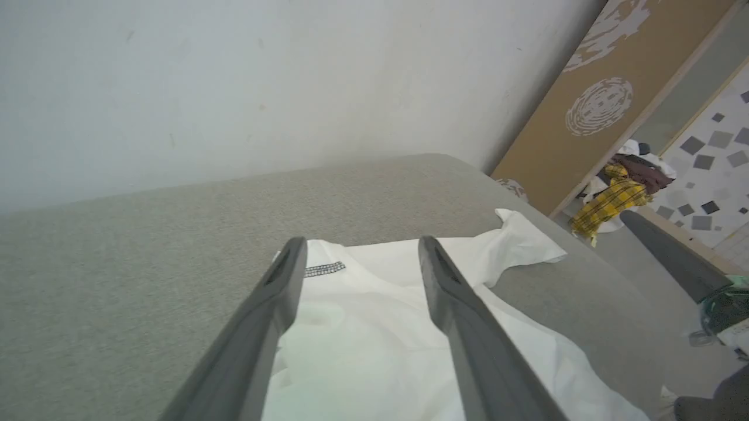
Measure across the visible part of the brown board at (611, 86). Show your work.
Actual span ≈ 21.9 cm
Edge pixels: (573, 55), (642, 112)
Span in pixels = √((642 - 573)² + (112 - 55)²) = 89 px
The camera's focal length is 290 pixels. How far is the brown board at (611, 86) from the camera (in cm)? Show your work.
Depth = focal length · actual span / span in pixels = 290 · 21.9 / 89 = 71.4 cm
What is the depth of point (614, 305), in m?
0.375
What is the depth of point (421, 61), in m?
0.537
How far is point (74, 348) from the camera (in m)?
0.162
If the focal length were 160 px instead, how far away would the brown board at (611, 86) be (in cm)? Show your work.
Depth = focal length · actual span / span in pixels = 160 · 21.9 / 89 = 39.4 cm
